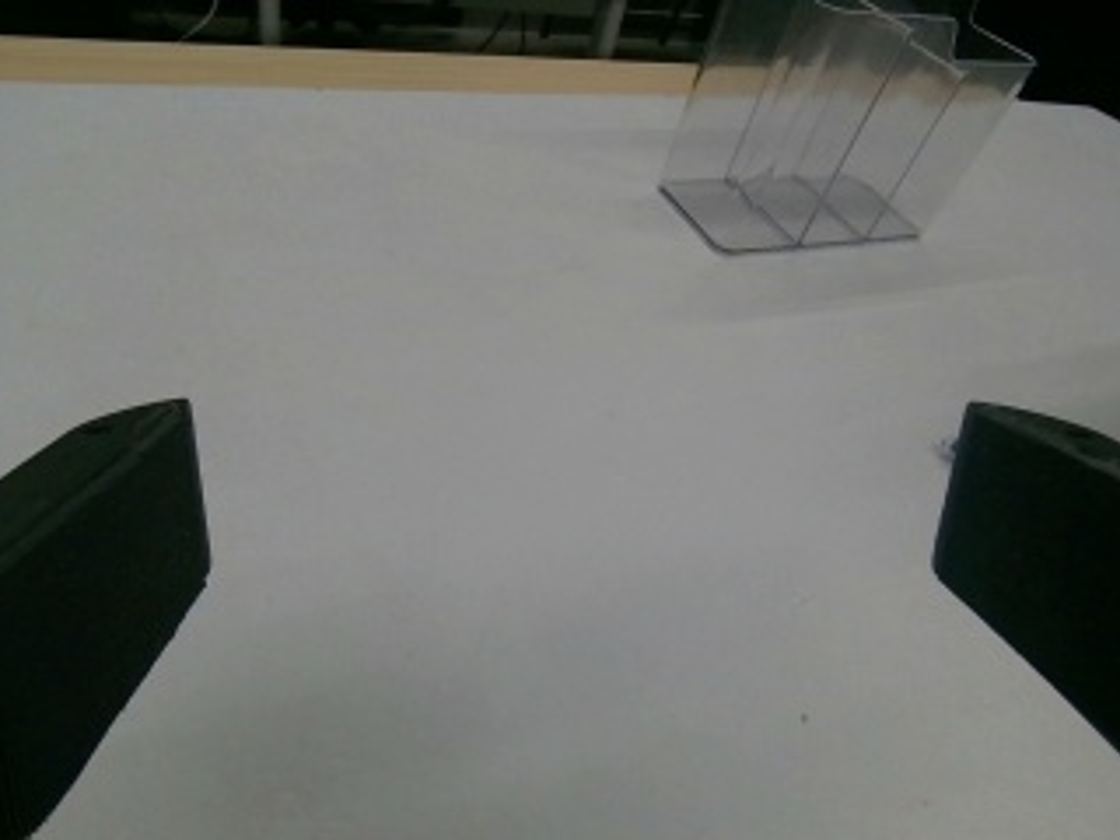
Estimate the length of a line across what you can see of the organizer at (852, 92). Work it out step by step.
Actual span ≈ 13.8 cm
Opposite edges: (680, 126), (992, 126)
Span in pixels = 992 - 680 = 312 px
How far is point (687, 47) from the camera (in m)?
2.255
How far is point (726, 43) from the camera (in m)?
0.305
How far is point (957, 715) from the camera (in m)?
0.194
